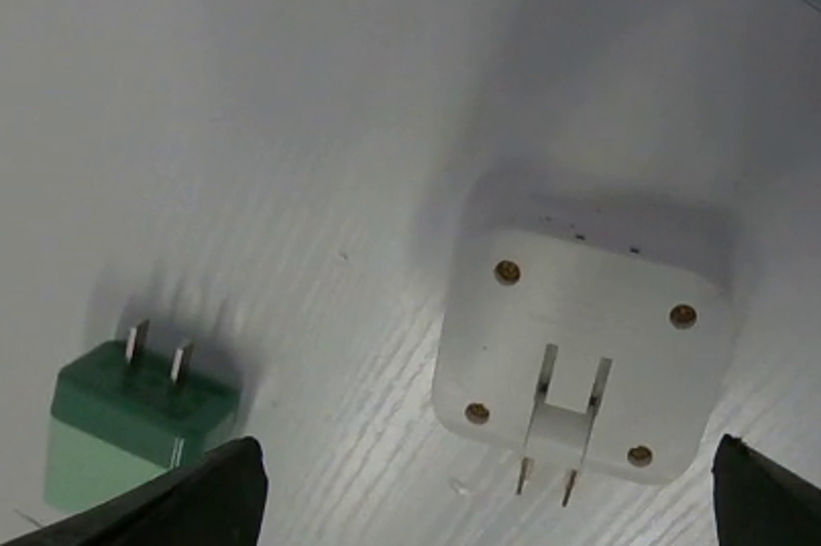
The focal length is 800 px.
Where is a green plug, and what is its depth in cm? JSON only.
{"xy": [133, 416], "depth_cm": 19.8}
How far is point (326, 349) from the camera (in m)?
0.21
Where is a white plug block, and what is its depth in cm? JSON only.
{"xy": [585, 351], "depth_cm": 18.2}
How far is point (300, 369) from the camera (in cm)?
21.5
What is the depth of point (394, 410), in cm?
21.5
